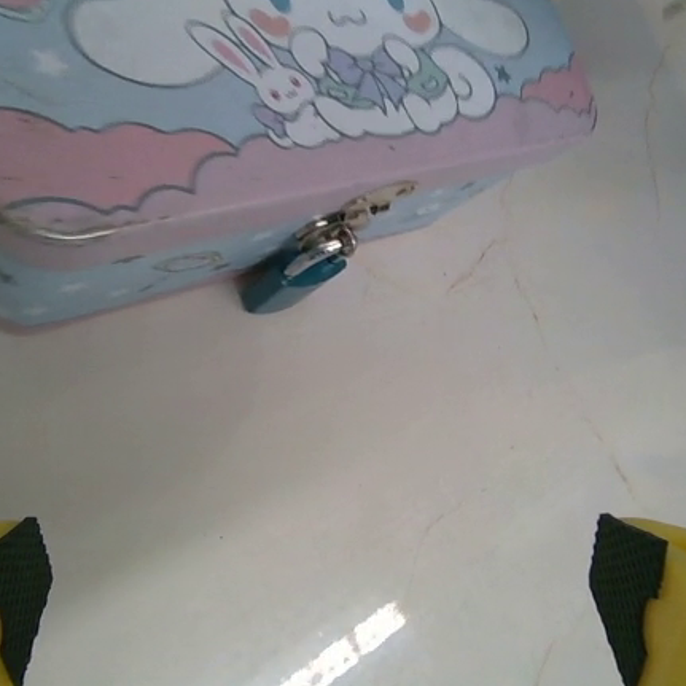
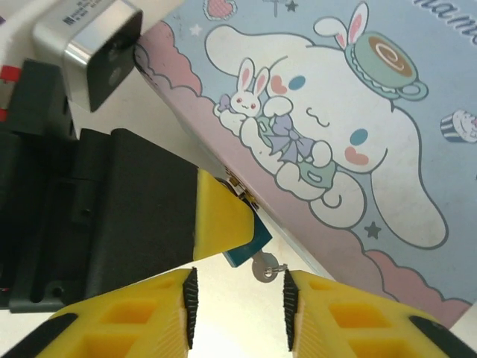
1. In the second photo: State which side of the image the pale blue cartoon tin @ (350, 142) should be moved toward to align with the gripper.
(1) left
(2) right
1
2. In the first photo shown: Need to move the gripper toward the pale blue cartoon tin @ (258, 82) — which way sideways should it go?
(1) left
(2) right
1
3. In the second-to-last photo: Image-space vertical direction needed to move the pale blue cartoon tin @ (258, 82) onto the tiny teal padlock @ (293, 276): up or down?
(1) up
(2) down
2
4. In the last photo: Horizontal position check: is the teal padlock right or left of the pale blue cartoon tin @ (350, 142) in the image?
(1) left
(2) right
1
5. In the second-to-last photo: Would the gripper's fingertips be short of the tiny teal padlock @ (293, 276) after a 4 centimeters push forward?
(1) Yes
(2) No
1
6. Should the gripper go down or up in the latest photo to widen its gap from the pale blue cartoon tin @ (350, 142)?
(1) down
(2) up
1
